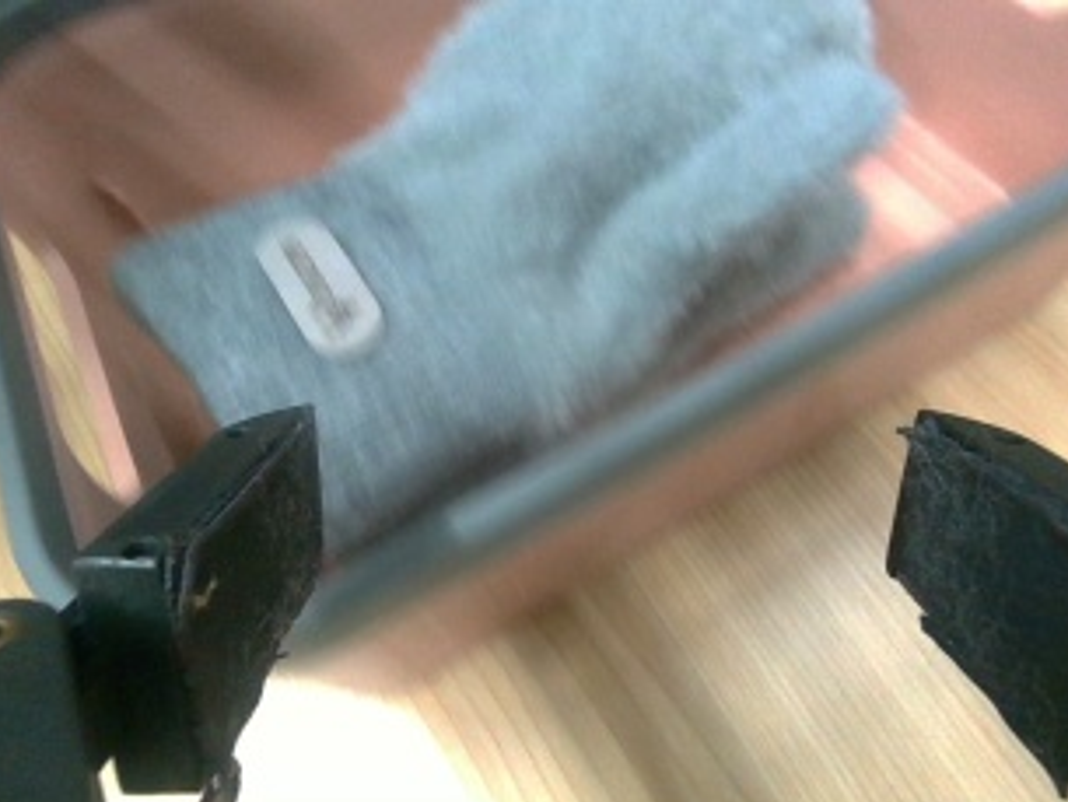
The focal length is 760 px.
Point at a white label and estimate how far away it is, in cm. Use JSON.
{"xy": [323, 288], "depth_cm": 15.8}
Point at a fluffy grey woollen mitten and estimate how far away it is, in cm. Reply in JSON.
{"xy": [453, 292], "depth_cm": 16.0}
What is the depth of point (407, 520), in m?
0.15
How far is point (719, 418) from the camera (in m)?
0.12
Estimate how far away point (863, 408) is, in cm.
20.5
